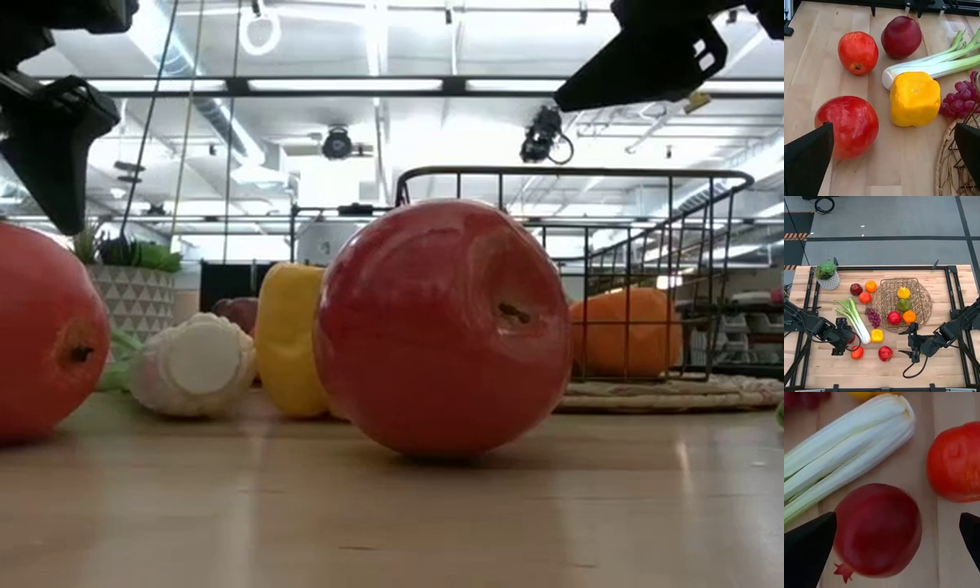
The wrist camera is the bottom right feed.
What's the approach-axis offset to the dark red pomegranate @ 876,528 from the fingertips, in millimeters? 26
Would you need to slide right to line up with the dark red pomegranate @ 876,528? nope
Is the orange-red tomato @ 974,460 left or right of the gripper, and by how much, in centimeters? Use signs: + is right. 5.5
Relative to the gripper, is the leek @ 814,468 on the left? yep
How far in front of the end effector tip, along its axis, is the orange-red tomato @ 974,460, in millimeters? 33
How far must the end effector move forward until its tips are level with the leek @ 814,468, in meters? 0.071
